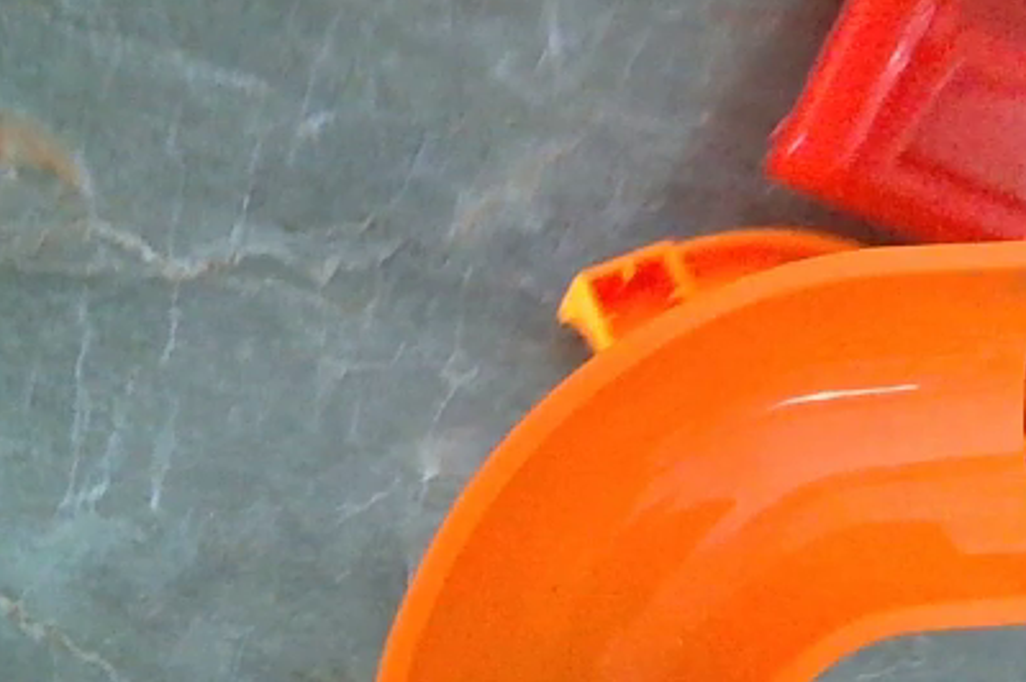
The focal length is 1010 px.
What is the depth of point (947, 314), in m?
0.085
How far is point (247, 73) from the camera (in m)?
0.162
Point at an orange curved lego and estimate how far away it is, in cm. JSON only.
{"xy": [632, 288], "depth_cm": 14.9}
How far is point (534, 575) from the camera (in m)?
0.085
